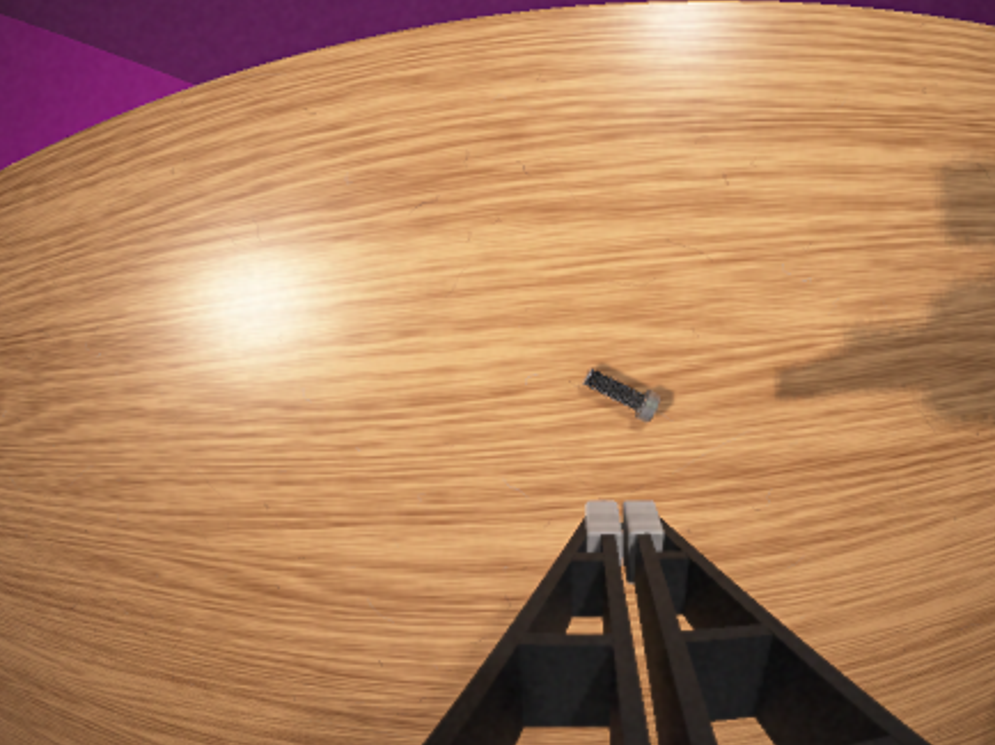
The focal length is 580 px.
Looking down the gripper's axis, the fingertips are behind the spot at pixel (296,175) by 105 millimeters.
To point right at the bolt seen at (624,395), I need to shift 9 millimeters to the right and 8 millimeters up.
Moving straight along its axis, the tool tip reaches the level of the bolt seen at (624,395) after 97 millimeters.
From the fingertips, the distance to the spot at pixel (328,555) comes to 183 millimeters.
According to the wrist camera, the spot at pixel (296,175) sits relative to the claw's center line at 98 millimeters up.
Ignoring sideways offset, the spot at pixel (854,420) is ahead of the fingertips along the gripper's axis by 107 millimeters.
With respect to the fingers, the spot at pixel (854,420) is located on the right.
